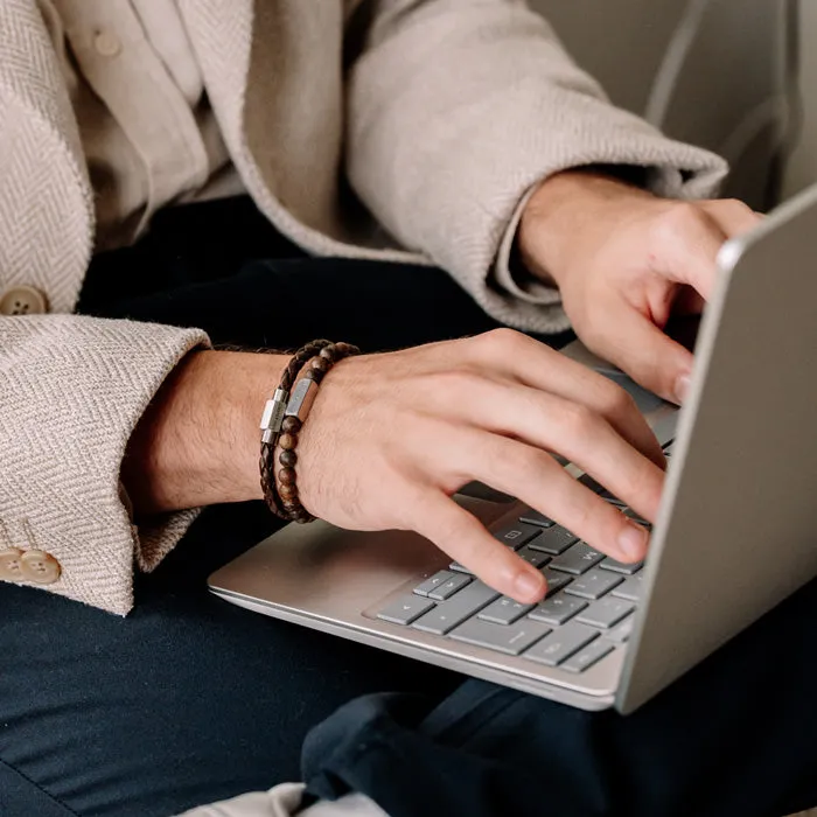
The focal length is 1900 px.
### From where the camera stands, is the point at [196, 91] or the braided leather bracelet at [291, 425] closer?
Between the point at [196, 91] and the braided leather bracelet at [291, 425], the lens is nearest to the braided leather bracelet at [291, 425].

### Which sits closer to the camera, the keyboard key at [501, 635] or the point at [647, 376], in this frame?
Of the keyboard key at [501, 635] and the point at [647, 376], the camera is closer to the keyboard key at [501, 635].

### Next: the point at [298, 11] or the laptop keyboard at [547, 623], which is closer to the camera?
Weighing the point at [298, 11] against the laptop keyboard at [547, 623] for camera distance, the nearer is the laptop keyboard at [547, 623].

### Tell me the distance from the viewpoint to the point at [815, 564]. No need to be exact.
The z-distance from the camera to the point at [815, 564] is 698 millimeters.

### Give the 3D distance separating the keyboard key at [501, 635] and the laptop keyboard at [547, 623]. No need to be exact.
Going straight from the keyboard key at [501, 635] to the laptop keyboard at [547, 623] covers 17 millimeters.

